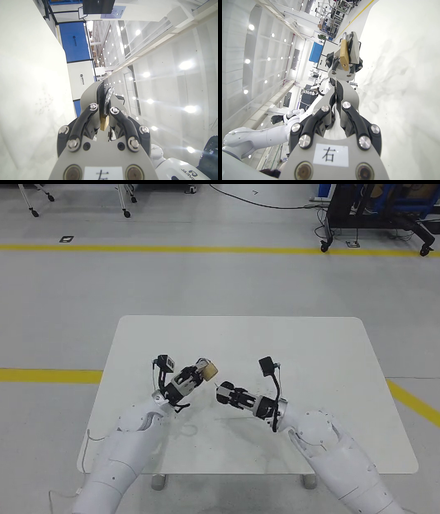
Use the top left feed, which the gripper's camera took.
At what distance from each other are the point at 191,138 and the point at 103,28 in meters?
7.981

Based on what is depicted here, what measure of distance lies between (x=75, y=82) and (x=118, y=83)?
4659mm

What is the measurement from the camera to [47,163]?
20.4cm

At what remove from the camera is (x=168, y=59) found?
12.491 feet

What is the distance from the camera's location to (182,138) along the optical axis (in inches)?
150.11

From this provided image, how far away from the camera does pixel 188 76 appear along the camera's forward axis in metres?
3.363

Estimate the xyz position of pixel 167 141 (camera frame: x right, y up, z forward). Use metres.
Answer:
(3.474, -2.917, 4.351)

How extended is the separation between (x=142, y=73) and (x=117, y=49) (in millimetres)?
2410

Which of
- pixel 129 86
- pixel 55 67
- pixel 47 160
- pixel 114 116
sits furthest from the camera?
pixel 129 86

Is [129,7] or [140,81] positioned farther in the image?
[140,81]

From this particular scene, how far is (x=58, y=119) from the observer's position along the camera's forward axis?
0.326 metres

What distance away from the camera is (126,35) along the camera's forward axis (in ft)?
16.236

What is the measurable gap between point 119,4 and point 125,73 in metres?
4.393

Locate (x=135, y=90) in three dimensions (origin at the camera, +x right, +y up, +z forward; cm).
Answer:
(215.9, -0.6, 583.2)

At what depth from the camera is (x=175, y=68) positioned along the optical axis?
143.26 inches

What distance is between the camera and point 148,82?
482.9 centimetres

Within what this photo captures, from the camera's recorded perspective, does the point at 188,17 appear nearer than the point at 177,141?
Yes

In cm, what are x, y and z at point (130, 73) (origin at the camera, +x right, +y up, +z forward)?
(184.0, 121.8, 602.8)

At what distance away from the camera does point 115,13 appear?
2.698 m

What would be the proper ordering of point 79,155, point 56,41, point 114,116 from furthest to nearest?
point 56,41
point 114,116
point 79,155

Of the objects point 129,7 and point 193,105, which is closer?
point 129,7

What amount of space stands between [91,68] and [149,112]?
4.405 m

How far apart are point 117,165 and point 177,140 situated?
6.030 metres
